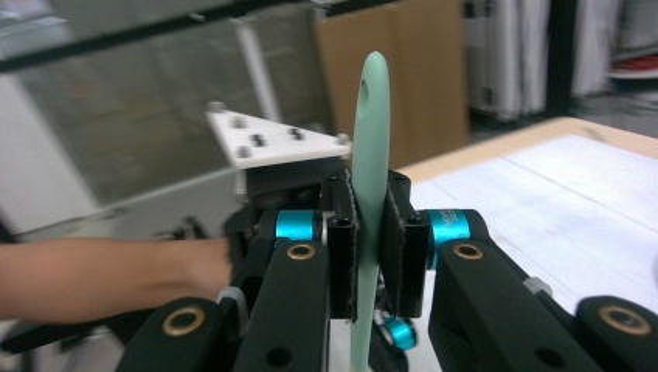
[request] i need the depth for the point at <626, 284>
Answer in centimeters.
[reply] 29.7 cm
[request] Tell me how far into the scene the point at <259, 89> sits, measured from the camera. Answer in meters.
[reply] 2.390 m
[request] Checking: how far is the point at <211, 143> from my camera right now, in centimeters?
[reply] 257.6 cm
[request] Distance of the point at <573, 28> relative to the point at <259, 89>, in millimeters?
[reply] 1821 mm
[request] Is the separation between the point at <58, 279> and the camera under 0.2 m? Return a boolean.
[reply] false
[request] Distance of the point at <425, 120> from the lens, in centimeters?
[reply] 199.3 cm
